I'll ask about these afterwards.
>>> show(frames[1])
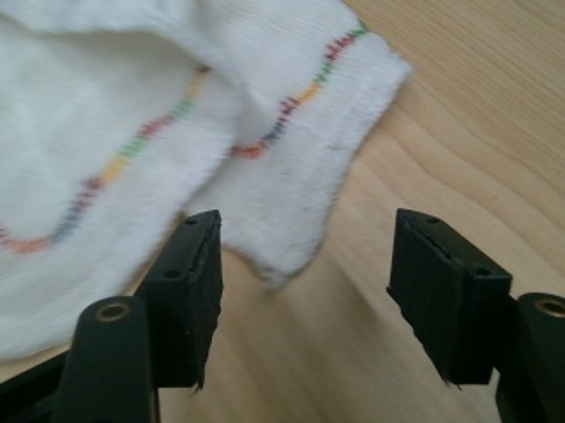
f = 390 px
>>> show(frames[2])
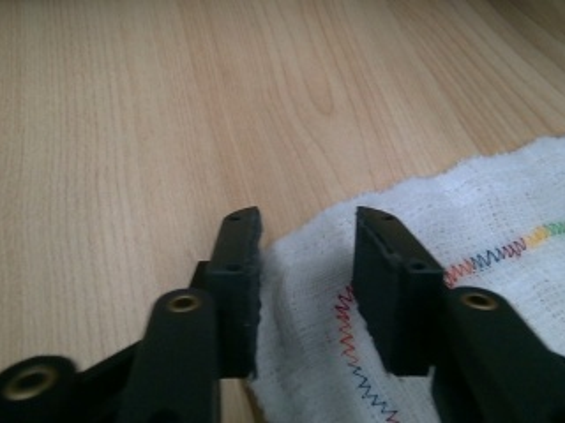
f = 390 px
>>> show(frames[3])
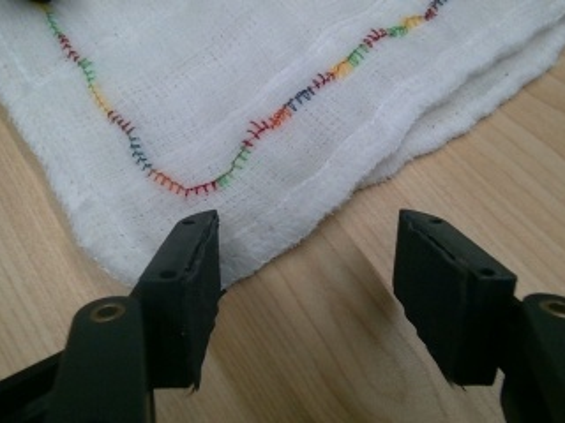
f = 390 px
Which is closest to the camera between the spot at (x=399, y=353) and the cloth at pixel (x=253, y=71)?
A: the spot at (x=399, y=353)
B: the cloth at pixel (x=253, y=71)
A

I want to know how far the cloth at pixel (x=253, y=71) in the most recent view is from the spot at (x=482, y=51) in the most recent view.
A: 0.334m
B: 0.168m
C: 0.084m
C

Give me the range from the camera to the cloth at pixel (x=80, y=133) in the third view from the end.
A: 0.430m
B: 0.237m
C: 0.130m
C

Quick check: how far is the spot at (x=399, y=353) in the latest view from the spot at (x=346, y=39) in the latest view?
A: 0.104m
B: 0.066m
A

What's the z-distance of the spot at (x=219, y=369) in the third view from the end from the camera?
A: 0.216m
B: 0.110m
B

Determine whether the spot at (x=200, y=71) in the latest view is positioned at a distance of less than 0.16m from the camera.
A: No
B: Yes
B

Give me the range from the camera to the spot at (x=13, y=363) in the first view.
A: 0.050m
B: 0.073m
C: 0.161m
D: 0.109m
D

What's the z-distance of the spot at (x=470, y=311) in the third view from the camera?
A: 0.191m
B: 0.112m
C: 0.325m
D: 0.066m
D

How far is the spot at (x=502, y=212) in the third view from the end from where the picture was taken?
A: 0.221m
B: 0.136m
B

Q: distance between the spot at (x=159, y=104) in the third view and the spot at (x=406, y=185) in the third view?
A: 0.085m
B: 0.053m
A

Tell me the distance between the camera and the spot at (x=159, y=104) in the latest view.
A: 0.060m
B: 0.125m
B

